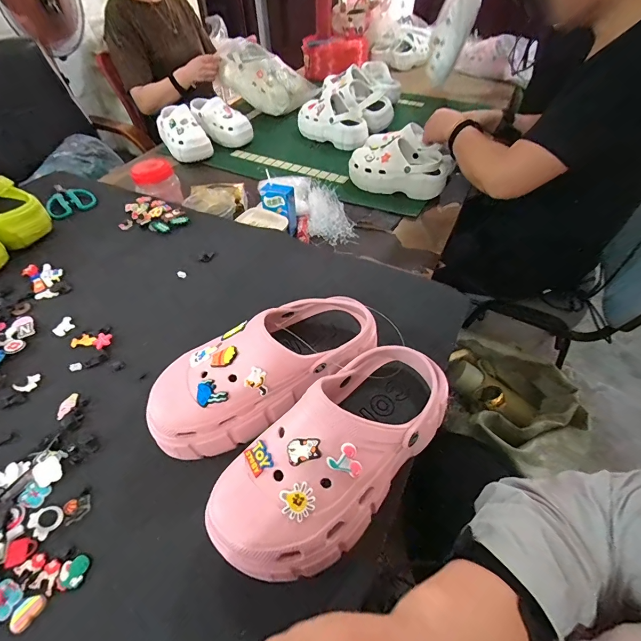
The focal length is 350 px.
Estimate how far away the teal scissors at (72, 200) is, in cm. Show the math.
Edge pixels: (47, 211), (95, 195)
Real size parallel to the image plane ≈ 10.5 cm
Size in pixels = √((95 − 47)² + (211 − 195)²) = 51 px
Depth = focal length × real size ÷ size in pixels = 350 × 10.5 ÷ 51 = 72.1 cm
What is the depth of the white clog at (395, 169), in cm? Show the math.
Edge pixels: (350, 157), (451, 173)
Real size parallel to the image plane ≈ 26.3 cm
Size in pixels = √((451 − 350)² + (173 − 157)²) = 102 px
Depth = focal length × real size ÷ size in pixels = 350 × 26.3 ÷ 102 = 90.2 cm
